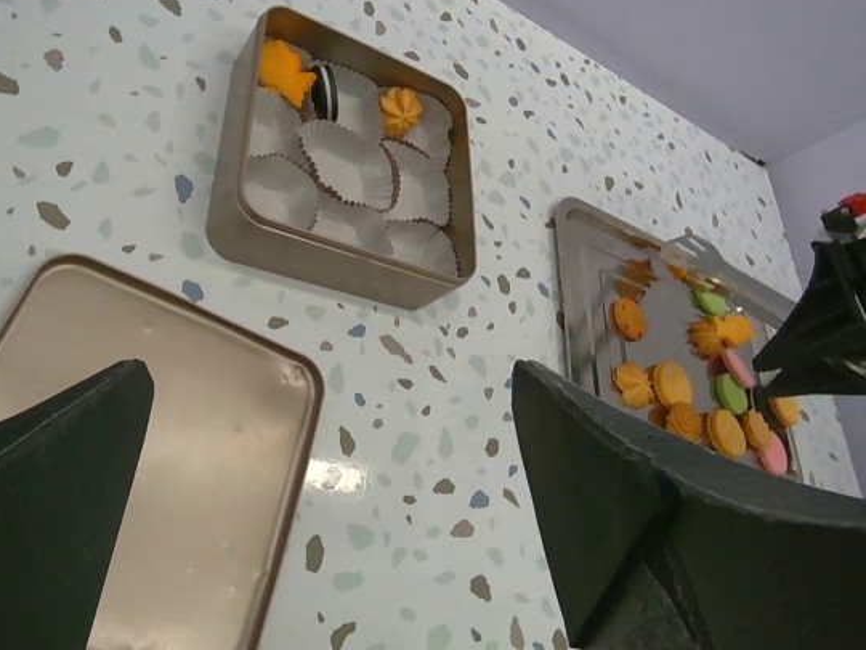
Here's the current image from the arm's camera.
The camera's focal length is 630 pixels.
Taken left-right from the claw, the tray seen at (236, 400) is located 0.068 metres to the left.
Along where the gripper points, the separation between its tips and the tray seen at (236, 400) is 0.113 metres.
